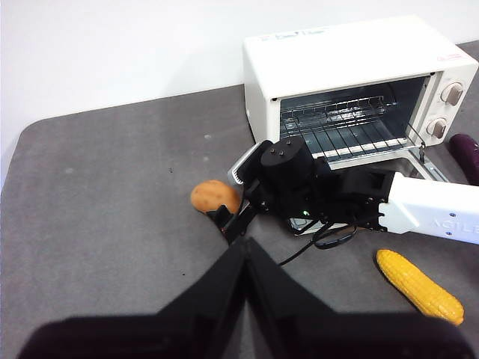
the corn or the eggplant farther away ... eggplant
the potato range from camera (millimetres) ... 595
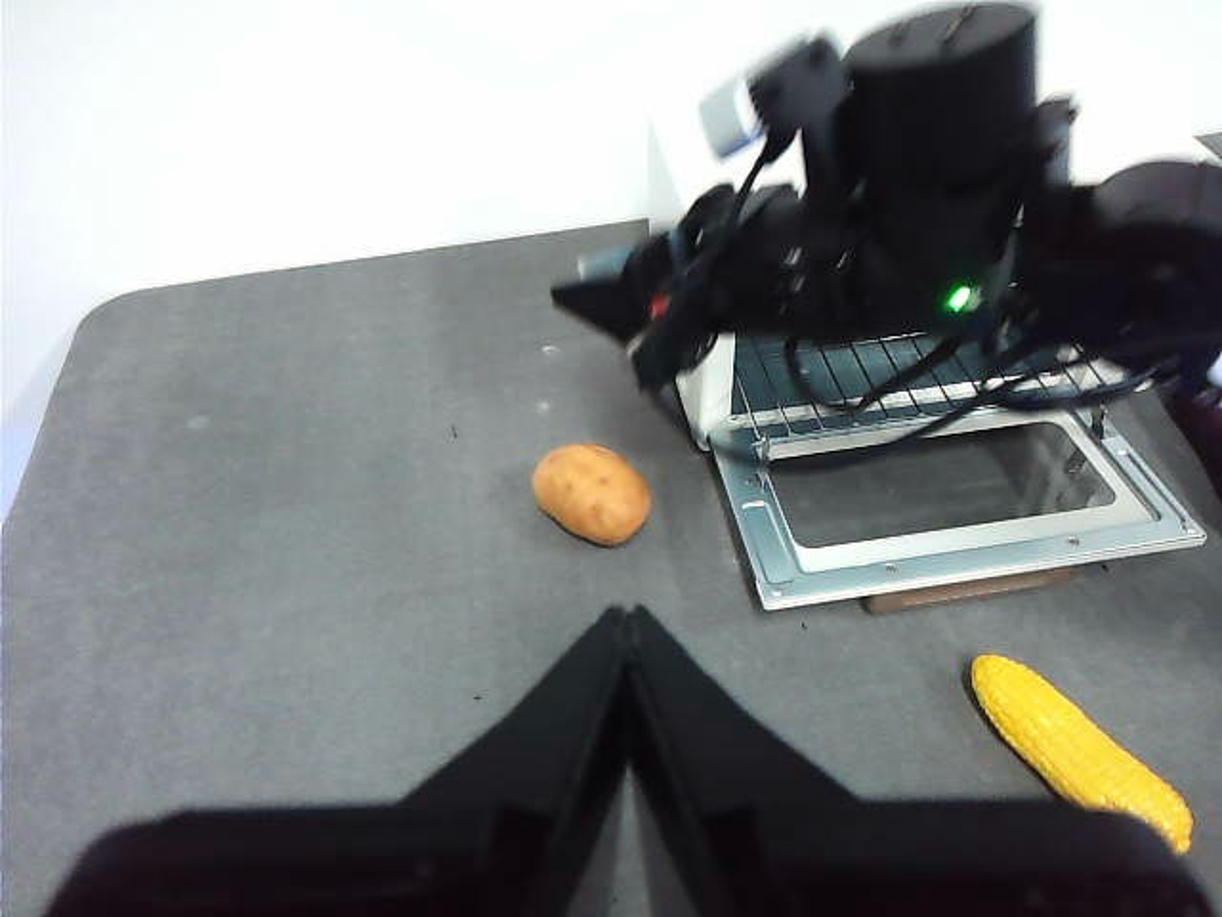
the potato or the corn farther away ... potato
